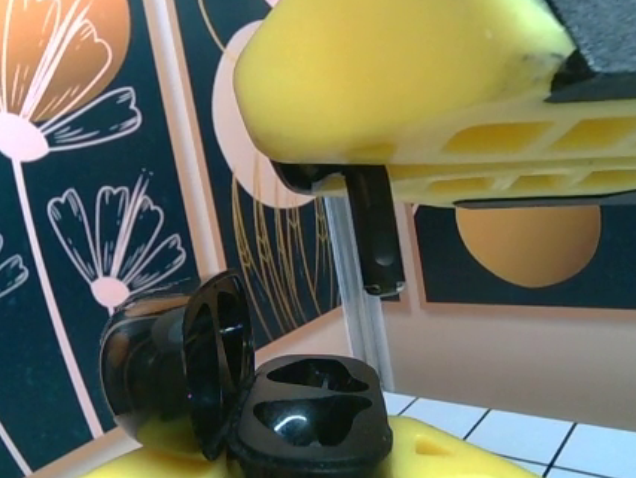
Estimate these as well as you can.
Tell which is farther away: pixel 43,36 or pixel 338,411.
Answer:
pixel 43,36
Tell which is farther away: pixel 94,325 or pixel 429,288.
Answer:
pixel 429,288
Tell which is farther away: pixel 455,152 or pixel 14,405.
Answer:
pixel 14,405
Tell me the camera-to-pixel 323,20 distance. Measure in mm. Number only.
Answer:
68
